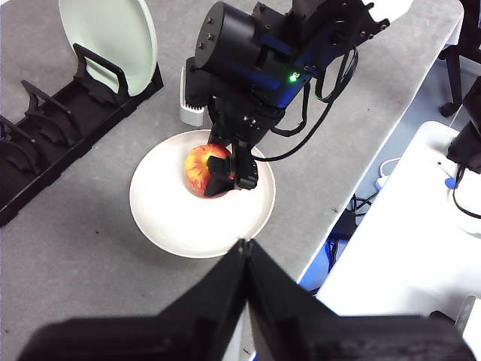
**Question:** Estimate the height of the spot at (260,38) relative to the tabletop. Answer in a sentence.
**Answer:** Its height is 25 cm.

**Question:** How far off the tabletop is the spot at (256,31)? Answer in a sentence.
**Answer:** Its height is 25 cm.

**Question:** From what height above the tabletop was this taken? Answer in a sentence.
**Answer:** It's 44 cm up.

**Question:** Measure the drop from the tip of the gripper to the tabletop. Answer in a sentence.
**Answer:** The drop is 32 cm.

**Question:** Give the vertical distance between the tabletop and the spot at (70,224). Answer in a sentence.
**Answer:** It's 0 cm up.

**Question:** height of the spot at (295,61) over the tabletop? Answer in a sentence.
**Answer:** Its height is 23 cm.

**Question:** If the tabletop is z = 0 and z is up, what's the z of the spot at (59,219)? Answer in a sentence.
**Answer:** It's 0 cm up.

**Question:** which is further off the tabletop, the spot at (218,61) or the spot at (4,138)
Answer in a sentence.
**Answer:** It's the spot at (218,61).

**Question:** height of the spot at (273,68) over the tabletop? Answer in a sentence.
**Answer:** Its height is 22 cm.

